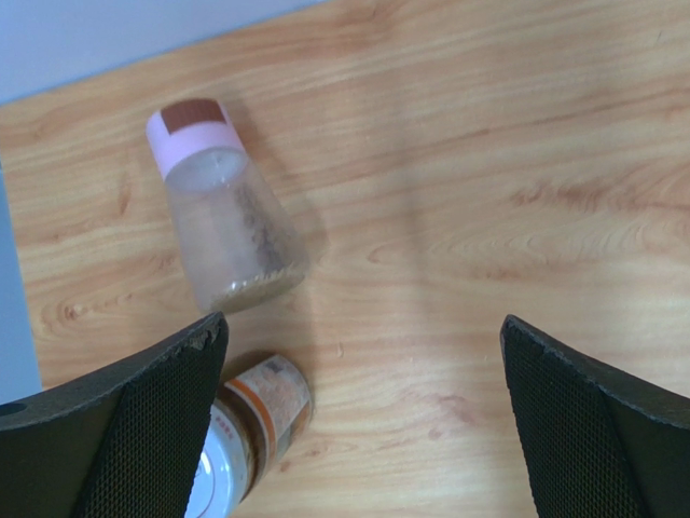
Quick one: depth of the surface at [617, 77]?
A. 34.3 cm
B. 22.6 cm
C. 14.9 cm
B
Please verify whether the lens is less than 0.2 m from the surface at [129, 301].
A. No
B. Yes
A
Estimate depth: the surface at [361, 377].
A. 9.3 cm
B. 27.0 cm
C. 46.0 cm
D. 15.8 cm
B
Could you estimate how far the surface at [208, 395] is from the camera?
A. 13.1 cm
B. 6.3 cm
A
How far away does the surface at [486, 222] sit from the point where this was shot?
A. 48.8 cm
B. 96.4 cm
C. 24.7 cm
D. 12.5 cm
C
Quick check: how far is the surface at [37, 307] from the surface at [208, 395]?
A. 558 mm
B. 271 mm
B
